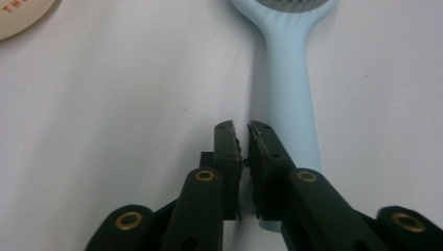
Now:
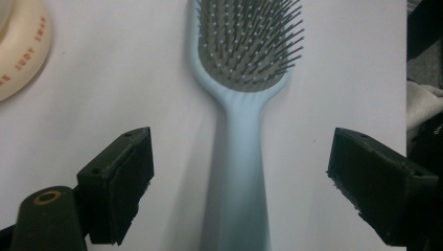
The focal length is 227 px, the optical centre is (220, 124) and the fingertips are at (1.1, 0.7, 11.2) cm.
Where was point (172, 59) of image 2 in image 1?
out of view
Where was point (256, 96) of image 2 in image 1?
[302, 17]
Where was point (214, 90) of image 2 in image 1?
[253, 11]
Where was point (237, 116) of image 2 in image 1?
[281, 39]
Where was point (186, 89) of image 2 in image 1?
[219, 17]
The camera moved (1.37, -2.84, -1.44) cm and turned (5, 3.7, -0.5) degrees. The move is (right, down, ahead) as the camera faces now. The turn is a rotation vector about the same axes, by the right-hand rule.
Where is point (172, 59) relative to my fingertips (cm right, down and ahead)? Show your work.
Same point in image 1: out of view, so can't triangulate
Depth by eye ≈ 16.2 cm
Right of the camera = (x − centre x) × depth ÷ focal length = (172 − 220) × 16.2 ÷ 227 = -3.4 cm
Down from the camera = (y − centre y) × depth ÷ focal length = (59 − 124) × 16.2 ÷ 227 = -4.6 cm
Offset = (right, down, depth) − fingertips = (-3.4, -4.6, 16.2) − (1.1, 0.7, 11.2) = (-4.5, -5.3, 5.0) cm
If I closed now, would that point be between the fingertips? no
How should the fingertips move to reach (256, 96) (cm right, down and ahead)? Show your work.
Same point in image 1: (302, 17)
Lens distortion: small
Corrected for the turn = (302, 17) rotated by (-5, -3.7, 0.5) degrees = (284, 43)
Shift in y = 43 − 96 = -53 px
Pixels from centre = 43 − 124 = -81 px
Depth = (focal length × move down − pixels from centre × move ahead) ÷ shift = (227 × (-2.84) − (-81) × (-1.44)) ÷ (-53) = (-644.68 − 116.64) ÷ (-53) = -761.32 ÷ (-53) = 14.4 cm
Right of the camera = (x − centre x) × depth ÷ focal length = (256 − 220) × 14.4 ÷ 227 = 2.3 cm
Down from the camera = (y − centre y) × depth ÷ focal length = (96 − 124) × 14.4 ÷ 227 = -1.8 cm
Offset = (right, down, depth) − fingertips = (2.3, -1.8, 14.4) − (1.1, 0.7, 11.2) = (1.2, -2.5, 3.2) cm
If I closed now, would that point be between the fingertips? no
